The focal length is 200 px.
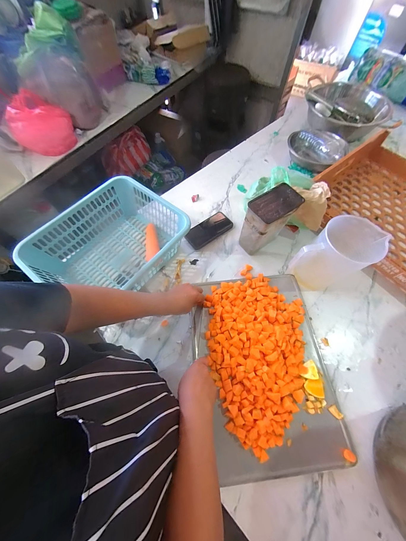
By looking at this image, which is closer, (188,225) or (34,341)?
(34,341)

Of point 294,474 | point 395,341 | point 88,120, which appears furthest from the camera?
point 88,120

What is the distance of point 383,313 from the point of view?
55.9cm

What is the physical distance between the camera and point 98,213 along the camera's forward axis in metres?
0.63

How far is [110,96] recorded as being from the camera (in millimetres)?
1009

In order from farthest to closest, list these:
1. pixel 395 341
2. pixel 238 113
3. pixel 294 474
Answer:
pixel 238 113 > pixel 395 341 > pixel 294 474

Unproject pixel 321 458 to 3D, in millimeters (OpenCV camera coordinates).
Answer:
(256, 405, 424)

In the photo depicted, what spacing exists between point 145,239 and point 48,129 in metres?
0.68

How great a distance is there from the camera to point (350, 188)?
2.472ft

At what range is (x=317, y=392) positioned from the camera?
0.47 metres

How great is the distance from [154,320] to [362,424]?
1.829ft

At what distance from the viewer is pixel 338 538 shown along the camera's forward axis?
37.0 centimetres

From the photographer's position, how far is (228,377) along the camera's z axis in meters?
0.47

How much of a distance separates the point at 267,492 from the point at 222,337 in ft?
1.02

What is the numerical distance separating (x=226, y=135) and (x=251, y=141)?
3.248ft

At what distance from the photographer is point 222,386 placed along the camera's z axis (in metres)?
0.47

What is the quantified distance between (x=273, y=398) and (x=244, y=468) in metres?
0.15

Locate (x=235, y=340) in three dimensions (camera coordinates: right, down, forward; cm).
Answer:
(8.1, 17.7, 49.7)

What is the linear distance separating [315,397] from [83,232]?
31.14 inches

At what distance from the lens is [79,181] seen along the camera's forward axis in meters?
1.69

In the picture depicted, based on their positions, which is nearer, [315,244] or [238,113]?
[315,244]

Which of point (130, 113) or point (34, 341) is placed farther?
point (130, 113)

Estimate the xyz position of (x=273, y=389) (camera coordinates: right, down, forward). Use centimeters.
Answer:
(16.3, 27.6, 45.6)
